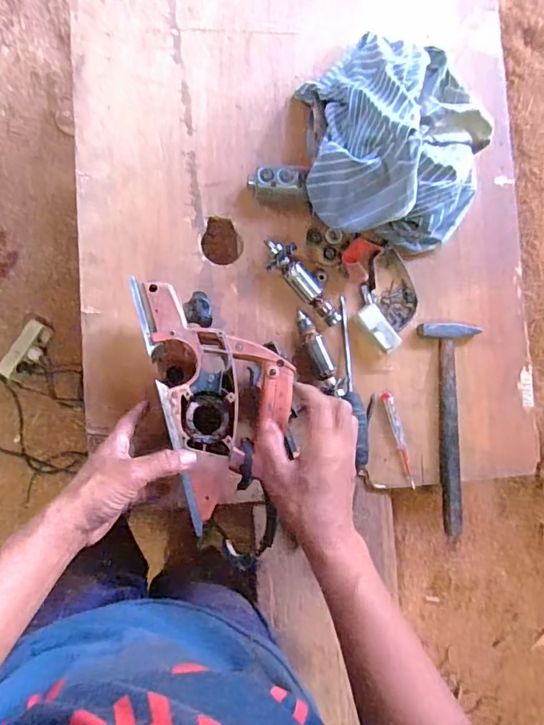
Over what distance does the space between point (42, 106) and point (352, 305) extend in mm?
1123

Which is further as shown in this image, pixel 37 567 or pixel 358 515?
pixel 358 515

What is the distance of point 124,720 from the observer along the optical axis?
34.4 cm

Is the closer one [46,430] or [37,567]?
[37,567]

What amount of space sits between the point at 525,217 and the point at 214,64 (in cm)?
52.1

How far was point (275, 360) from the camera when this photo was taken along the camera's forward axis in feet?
1.909

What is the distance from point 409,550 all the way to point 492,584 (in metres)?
0.176

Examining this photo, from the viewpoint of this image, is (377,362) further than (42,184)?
No

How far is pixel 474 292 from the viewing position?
2.408ft

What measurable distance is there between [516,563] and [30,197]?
55.13 inches

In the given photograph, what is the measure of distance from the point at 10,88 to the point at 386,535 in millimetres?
1417

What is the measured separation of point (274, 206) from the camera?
67.5cm

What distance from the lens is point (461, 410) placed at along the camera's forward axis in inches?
28.66

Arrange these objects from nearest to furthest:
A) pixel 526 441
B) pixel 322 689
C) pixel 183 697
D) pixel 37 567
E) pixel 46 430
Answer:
1. pixel 183 697
2. pixel 37 567
3. pixel 322 689
4. pixel 526 441
5. pixel 46 430

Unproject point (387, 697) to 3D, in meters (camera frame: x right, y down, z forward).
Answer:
(0.094, 0.273, 0.406)

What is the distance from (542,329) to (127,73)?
28.35 inches

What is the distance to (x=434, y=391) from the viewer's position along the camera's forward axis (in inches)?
28.19

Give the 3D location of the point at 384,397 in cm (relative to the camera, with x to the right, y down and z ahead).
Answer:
(15.7, 4.9, 69.4)

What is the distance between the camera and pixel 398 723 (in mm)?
398

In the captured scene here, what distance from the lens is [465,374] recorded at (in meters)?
0.728

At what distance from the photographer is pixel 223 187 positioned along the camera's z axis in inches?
27.16

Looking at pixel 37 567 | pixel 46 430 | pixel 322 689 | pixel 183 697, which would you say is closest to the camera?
pixel 183 697

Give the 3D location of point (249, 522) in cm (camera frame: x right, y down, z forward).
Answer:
(-3.2, 22.4, 69.4)
